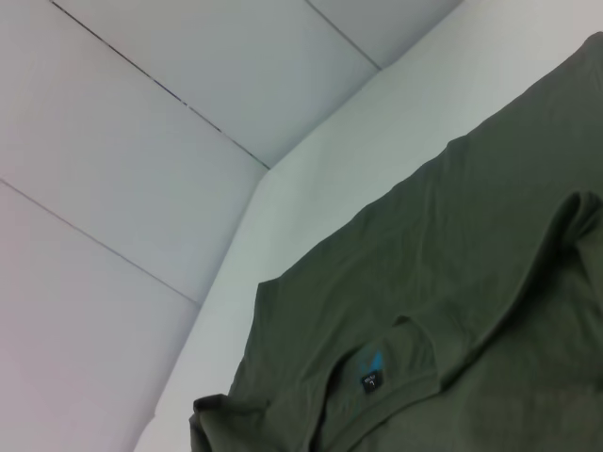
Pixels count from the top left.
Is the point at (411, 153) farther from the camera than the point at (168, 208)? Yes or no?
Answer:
No.
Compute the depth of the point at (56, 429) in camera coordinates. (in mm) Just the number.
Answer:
842
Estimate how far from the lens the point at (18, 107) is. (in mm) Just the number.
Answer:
1003
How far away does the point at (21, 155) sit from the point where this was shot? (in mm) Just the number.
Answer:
975
